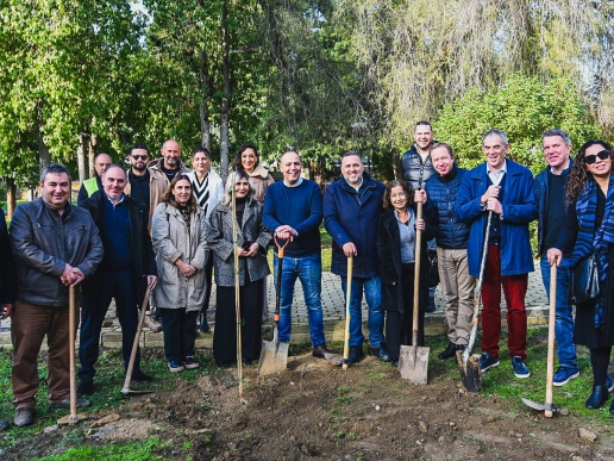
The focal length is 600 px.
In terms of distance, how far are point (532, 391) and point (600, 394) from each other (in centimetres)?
55

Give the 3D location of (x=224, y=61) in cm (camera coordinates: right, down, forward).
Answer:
(-238, -486, 1729)

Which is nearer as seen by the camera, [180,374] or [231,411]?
[231,411]

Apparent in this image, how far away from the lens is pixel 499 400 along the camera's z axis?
15.8ft

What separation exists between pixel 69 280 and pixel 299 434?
216 centimetres

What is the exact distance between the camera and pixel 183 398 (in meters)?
5.10

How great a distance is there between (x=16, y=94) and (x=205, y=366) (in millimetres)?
11476

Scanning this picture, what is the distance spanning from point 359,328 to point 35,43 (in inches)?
473

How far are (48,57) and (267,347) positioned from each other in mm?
11264

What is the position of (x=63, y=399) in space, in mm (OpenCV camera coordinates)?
(-2036, 1414, 5054)

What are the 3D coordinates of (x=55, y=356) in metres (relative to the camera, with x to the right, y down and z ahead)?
(-2.09, 1.05, 5.01)

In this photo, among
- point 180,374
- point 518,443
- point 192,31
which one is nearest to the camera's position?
point 518,443

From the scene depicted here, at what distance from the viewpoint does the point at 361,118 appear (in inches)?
663

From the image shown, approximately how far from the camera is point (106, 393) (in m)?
5.34

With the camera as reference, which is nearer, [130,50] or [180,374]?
[180,374]

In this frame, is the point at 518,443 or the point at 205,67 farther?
the point at 205,67

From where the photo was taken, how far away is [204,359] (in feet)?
20.8

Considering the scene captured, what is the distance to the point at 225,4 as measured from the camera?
643 inches

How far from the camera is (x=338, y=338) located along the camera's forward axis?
277 inches

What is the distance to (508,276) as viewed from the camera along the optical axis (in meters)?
5.32

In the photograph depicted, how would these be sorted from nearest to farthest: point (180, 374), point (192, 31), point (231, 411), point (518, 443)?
point (518, 443)
point (231, 411)
point (180, 374)
point (192, 31)

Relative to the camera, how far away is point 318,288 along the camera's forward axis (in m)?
6.10

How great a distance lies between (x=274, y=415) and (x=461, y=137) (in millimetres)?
7830
